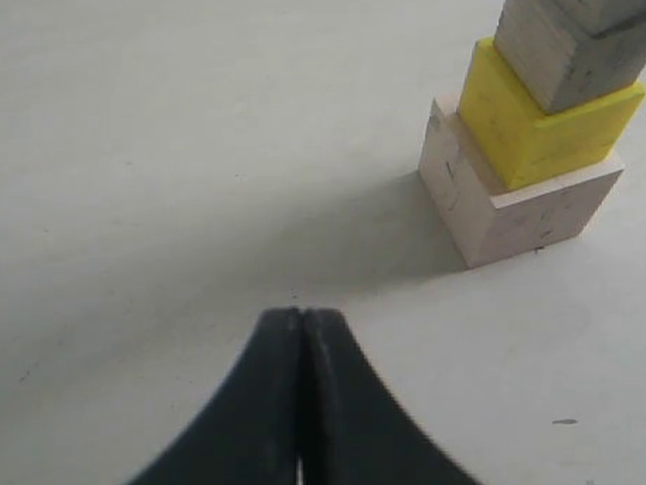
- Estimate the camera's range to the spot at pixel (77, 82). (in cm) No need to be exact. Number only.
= 52
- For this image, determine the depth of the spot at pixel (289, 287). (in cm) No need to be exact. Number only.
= 44
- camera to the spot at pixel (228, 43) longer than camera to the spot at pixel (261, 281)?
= yes
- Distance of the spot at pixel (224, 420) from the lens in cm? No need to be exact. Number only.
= 8
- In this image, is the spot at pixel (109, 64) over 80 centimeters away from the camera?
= no
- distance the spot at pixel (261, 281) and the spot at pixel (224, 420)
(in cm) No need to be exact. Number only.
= 36
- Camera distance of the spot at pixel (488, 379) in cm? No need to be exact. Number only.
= 41
